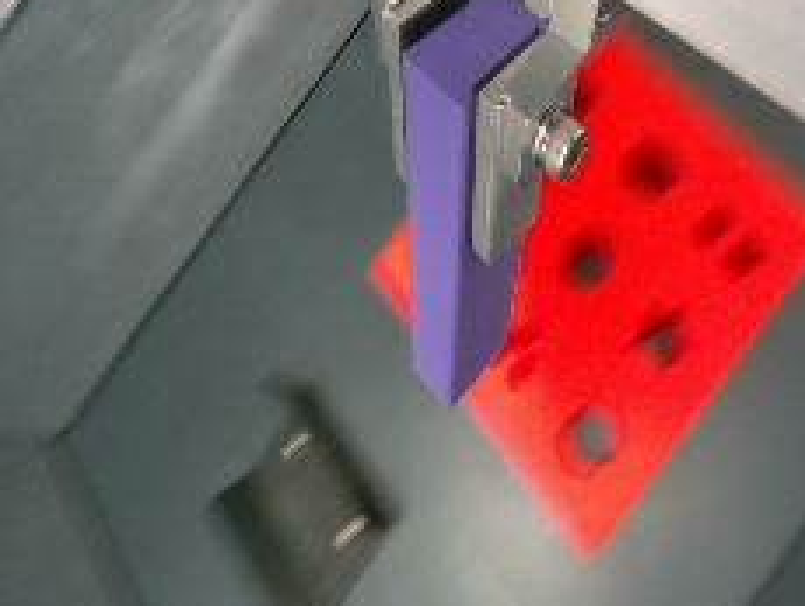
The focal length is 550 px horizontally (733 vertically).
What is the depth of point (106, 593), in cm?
49.2
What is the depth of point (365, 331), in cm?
48.7
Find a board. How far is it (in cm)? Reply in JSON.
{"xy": [649, 253], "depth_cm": 38.7}
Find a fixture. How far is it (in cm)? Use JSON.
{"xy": [316, 506], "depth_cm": 46.4}
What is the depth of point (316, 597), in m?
0.446
